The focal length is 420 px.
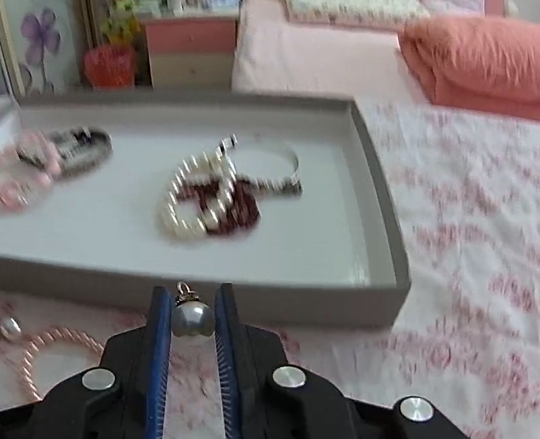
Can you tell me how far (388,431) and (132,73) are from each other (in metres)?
2.08

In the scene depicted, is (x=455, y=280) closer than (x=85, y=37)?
Yes

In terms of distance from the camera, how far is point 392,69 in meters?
1.31

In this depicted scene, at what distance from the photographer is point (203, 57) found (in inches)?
73.72

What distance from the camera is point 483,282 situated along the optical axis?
239 millimetres

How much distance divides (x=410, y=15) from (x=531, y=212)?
1.62 m

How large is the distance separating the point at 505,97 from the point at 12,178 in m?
1.19

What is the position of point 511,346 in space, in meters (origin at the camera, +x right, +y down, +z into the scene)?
(0.142, 0.073, 0.202)

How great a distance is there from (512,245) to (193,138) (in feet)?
0.88

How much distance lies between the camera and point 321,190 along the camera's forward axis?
0.979 ft

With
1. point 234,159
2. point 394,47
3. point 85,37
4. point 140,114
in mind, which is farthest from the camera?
point 85,37

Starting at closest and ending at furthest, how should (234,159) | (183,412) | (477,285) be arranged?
(183,412) → (477,285) → (234,159)

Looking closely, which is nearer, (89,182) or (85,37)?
(89,182)

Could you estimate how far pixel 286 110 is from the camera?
1.158 ft

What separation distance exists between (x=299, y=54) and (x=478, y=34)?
61.8 centimetres

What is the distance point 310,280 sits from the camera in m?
0.24

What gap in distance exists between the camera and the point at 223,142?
332mm

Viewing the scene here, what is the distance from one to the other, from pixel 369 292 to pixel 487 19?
134.0cm

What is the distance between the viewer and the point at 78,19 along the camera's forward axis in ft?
6.18

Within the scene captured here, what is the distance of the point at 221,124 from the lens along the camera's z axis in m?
0.35

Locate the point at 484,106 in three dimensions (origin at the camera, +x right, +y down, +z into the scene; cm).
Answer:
(62.6, -30.3, 104.6)

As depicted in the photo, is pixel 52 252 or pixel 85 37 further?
pixel 85 37

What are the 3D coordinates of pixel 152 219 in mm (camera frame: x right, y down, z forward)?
(-77, 0, 266)
